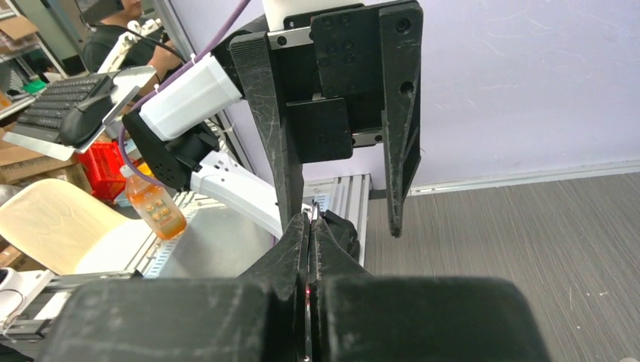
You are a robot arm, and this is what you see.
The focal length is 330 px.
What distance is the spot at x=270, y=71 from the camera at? The camera is 18.3cm from the spot at x=270, y=71.
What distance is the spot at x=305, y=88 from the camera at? The camera is 21.1cm from the spot at x=305, y=88.
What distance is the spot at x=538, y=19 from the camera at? The camera is 53.0cm from the spot at x=538, y=19.
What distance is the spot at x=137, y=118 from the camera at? The camera is 41.4cm from the spot at x=137, y=118.
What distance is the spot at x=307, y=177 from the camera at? The camera is 84.0cm from the spot at x=307, y=177.
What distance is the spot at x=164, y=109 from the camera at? The camera is 39.4cm from the spot at x=164, y=109.
